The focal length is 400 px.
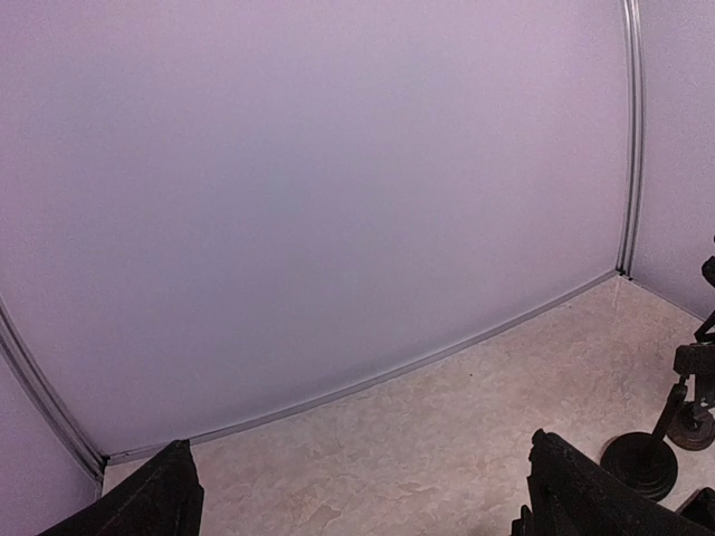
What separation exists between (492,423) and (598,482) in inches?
19.62

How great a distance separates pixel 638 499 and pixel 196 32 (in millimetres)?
515

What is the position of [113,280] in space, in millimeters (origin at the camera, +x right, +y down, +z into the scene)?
(-321, 16, 449)

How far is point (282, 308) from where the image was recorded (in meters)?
0.553

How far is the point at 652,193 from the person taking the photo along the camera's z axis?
70.0cm

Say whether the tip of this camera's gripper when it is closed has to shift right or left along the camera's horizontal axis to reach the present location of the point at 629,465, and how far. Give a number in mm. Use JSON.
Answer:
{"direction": "right", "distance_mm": 337}

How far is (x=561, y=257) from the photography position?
0.731 metres

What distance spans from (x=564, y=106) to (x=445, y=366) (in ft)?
1.660

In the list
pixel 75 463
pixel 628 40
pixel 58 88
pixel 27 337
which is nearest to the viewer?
pixel 58 88

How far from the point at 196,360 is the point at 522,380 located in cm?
49.9

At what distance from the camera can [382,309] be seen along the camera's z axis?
616mm

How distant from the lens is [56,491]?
1.276ft

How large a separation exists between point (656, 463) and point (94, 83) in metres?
0.822

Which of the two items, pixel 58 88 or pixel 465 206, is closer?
pixel 58 88

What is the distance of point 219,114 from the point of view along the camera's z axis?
0.426 m

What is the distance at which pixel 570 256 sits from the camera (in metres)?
0.741

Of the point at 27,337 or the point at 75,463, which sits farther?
the point at 75,463

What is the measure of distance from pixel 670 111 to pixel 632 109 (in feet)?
0.295

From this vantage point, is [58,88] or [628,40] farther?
[628,40]

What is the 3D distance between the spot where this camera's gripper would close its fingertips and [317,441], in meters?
0.485

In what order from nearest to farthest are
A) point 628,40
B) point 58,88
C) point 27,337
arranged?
point 58,88, point 27,337, point 628,40

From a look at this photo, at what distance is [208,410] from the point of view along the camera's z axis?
573 millimetres

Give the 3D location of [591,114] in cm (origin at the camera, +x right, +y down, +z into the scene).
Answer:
(44.7, -29.6, 62.8)

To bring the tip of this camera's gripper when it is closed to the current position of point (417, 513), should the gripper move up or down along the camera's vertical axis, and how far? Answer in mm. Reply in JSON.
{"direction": "down", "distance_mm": 241}

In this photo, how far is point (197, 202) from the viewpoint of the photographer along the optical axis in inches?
17.98

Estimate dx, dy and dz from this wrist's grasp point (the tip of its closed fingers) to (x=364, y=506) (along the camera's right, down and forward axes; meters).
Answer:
(0.006, 0.241, 0.331)

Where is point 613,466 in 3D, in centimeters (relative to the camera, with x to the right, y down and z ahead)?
(31.9, 24.7, 37.8)
